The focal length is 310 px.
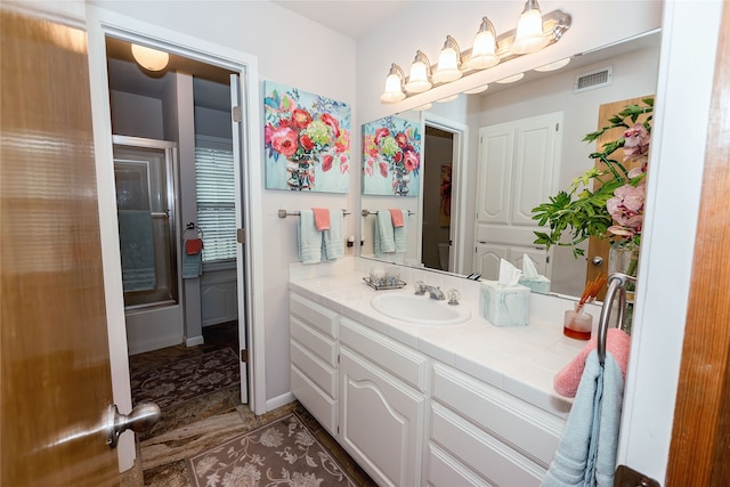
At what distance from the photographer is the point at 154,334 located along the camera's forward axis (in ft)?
9.29

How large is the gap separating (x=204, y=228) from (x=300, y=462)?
273 cm

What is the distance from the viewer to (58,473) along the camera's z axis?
0.96 ft

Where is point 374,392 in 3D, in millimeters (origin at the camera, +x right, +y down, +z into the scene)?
(43, 657, 1358)

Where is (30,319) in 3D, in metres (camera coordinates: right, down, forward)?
(-0.27, 0.06, 0.25)

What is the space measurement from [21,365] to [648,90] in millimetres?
1600

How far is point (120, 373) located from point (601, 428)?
1895 mm

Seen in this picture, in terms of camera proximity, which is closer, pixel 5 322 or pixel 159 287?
pixel 5 322

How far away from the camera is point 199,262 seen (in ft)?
9.63

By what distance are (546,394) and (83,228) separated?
3.45 feet

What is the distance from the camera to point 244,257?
6.39 feet

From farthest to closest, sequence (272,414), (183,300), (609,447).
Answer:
(183,300) > (272,414) > (609,447)

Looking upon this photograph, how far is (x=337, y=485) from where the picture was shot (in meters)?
1.48

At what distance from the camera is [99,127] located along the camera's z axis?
136 cm

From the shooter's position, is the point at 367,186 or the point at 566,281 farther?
the point at 367,186

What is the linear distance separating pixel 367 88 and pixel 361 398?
193 centimetres

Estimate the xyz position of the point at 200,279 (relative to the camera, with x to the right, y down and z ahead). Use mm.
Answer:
(-1675, 371, 3141)

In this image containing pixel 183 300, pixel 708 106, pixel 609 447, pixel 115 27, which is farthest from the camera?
pixel 183 300

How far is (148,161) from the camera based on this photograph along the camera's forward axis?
9.77 ft

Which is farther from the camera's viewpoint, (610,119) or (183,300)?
(183,300)

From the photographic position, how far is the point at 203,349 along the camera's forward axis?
2.87 metres

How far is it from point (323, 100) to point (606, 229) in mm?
1743

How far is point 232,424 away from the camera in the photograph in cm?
189
